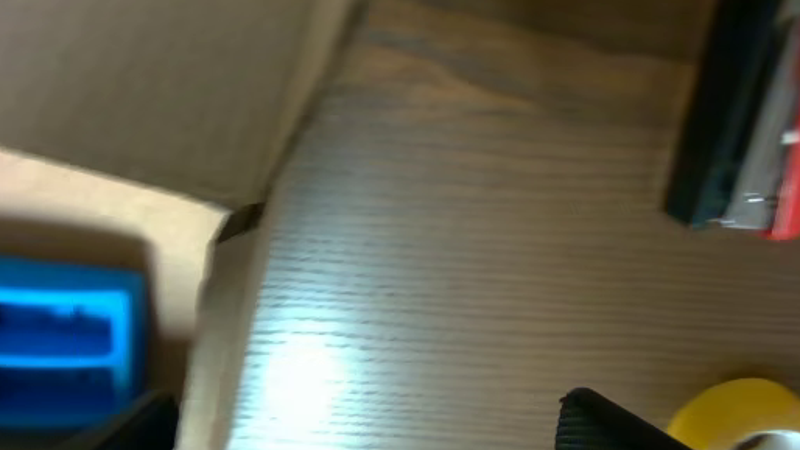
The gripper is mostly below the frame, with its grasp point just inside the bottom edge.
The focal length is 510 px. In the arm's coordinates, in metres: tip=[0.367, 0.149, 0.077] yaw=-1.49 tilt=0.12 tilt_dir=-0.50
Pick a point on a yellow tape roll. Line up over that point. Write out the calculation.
Yellow tape roll: at (747, 424)
Going straight down, the gripper lands at: (348, 259)
Error right in the picture ≈ 0.157 m
Error up in the picture ≈ -0.067 m
Picture right, in the arm's axes = (cos(yaw), sin(yaw)) = (cos(-1.49), sin(-1.49)) = (0.081, -0.997)
Picture up, in the arm's axes = (-sin(yaw), cos(yaw)) = (0.997, 0.081)
Move = error right × picture right + error up × picture up = 0.157 × (0.081, -0.997) + (-0.067) × (0.997, 0.081) = (-0.054, -0.162) m
New position = tip + move = (0.367, 0.149) + (-0.054, -0.162) = (0.313, -0.013) m
Length of the move = √((-0.054)² + (-0.162)²) = 0.171 m
Lined up already (within 0.02 m)? 0.171 ≥ 0.02, so no
